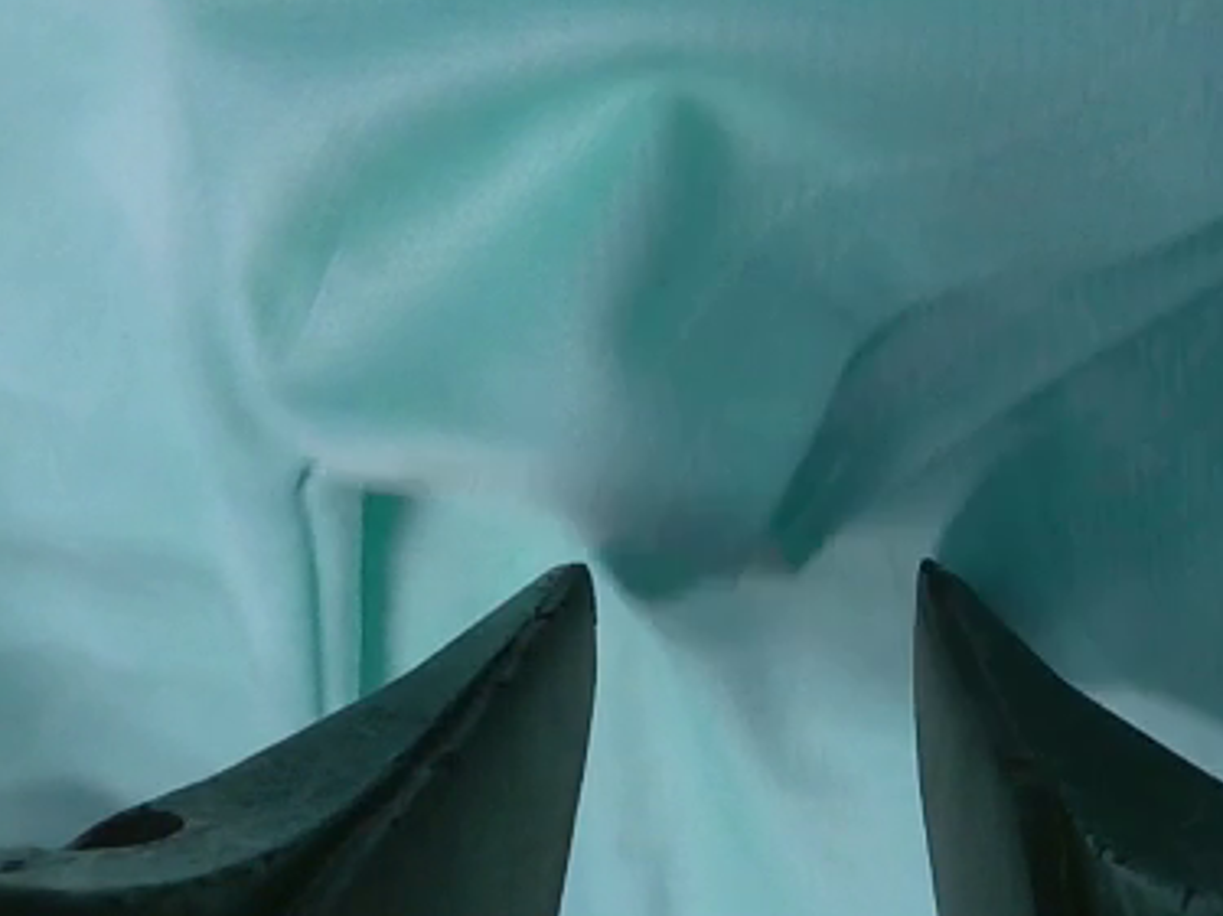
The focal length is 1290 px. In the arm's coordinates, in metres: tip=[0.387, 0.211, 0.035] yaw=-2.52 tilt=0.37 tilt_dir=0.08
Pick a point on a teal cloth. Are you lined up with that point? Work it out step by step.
Teal cloth: pixel (1149, 141)
Going straight down, the gripper lands at: (770, 556)
Offset right in the image ≈ 0.035 m
Offset up in the image ≈ 0.057 m
Image right, in the arm's axes = (cos(yaw), sin(yaw)) = (cos(-2.52), sin(-2.52)) = (-0.813, -0.582)
Image up, in the arm's axes = (-sin(yaw), cos(yaw)) = (0.582, -0.813)
Move = offset right * image right + offset up * image up = 0.035 * (-0.813, -0.582) + 0.057 * (0.582, -0.813) = (0.005, -0.067) m
New position = tip + move = (0.387, 0.211) + (0.005, -0.067) = (0.392, 0.144) m
Length of the move = sqrt(0.005^2 + (-0.067)^2) = 0.067 m
Lined up (within 0.02 m)? 0.067 >= 0.02, so no
